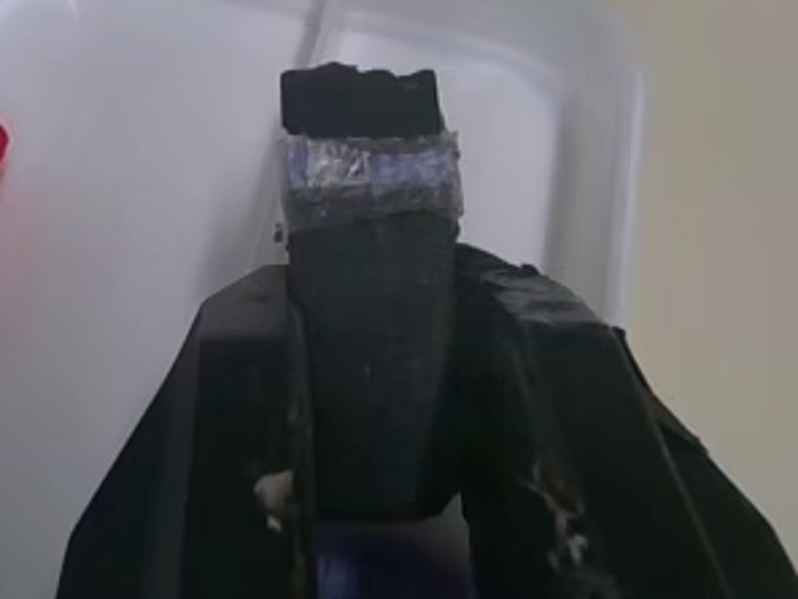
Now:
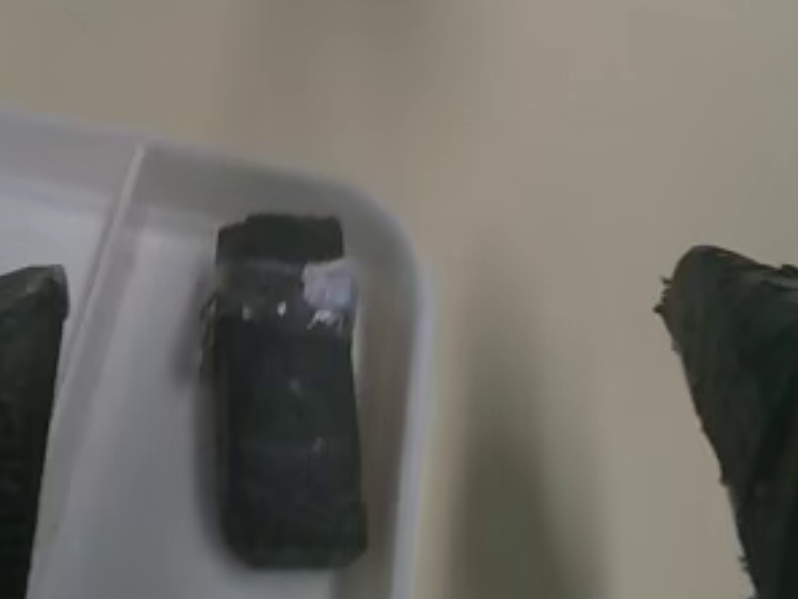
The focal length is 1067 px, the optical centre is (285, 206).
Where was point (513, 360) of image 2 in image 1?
[707, 161]
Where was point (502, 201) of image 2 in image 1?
[696, 14]
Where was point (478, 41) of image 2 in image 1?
out of view
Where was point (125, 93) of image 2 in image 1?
out of view
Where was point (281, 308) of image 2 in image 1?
moved
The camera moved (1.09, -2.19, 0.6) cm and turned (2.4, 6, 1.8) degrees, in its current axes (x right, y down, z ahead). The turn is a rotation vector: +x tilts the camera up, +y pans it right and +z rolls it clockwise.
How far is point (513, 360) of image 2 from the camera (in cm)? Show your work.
Same point in image 1: (707, 161)
Lens distortion: small
Without the rotation = (707, 161) rotated by (-2.4, -6, -1.8) degrees = (581, 195)
Disparity in y = 195 − 360 = -165 px
Pixels from centre = 195 − 206 = -11 px
Depth = (focal length × move down − pixels from centre × move ahead) ÷ disparity = (1067 × (-2.19) − (-11) × 0.6) ÷ (-165) = (-2336.73 − (-6.6)) ÷ (-165) = -2330.13 ÷ (-165) = 14.1 cm
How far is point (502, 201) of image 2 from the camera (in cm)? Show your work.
Same point in image 1: (696, 14)
Lens distortion: small
Without the rotation = (696, 14) rotated by (-2.4, -6, -1.8) degrees = (565, 55)
Disparity in y = 55 − 201 = -146 px
Pixels from centre = 55 − 206 = -151 px
Depth = (focal length × move down − pixels from centre × move ahead) ÷ disparity = (1067 × (-2.19) − (-151) × 0.6) ÷ (-146) = (-2336.73 − (-90.6)) ÷ (-146) = -2246.13 ÷ (-146) = 15.4 cm
